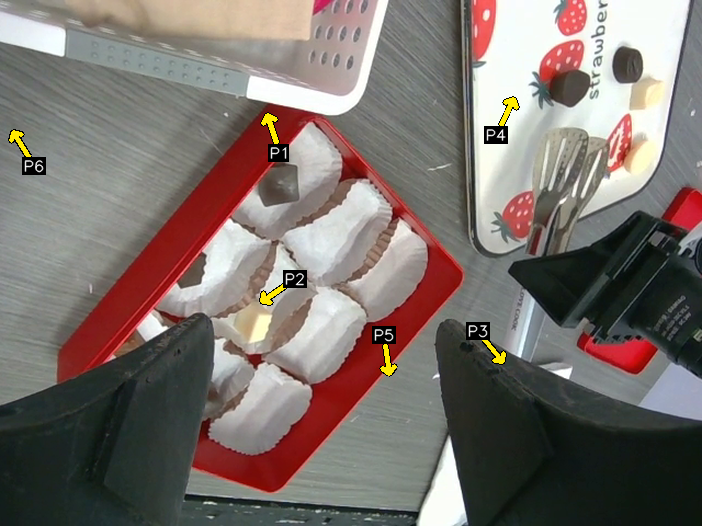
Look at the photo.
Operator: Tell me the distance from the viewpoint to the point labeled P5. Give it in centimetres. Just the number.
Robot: 49.3
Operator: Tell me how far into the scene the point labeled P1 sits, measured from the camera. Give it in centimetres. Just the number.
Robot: 30.9
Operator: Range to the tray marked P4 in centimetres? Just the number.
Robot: 41.9
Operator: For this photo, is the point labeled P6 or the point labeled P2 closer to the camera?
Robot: point labeled P6
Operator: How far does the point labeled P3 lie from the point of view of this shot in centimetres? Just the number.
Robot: 10.4
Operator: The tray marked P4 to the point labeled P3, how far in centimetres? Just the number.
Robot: 37.2
